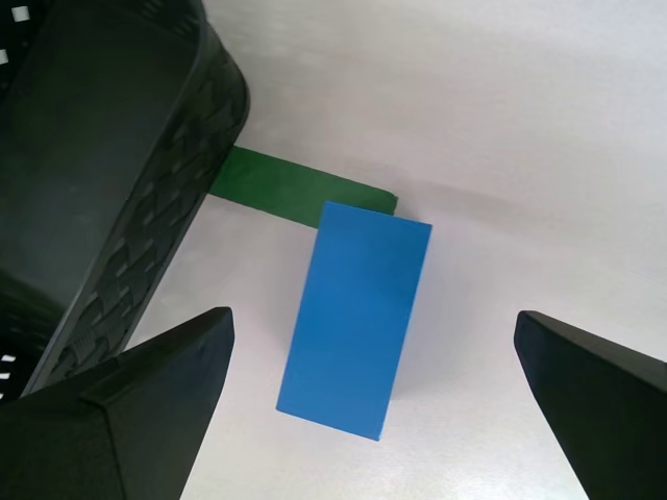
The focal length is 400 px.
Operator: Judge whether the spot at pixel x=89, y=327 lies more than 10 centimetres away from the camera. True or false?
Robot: True.
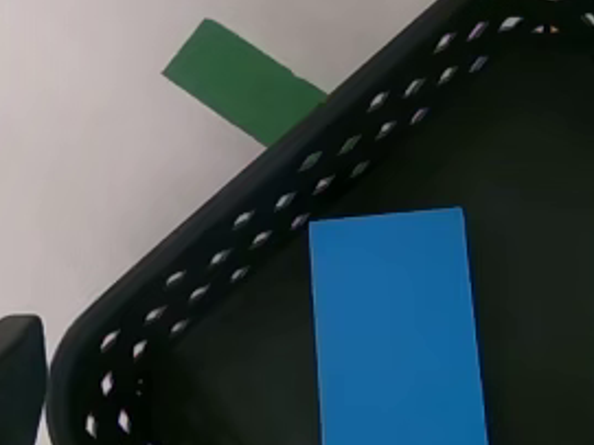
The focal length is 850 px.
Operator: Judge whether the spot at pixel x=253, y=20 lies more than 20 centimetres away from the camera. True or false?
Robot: True.
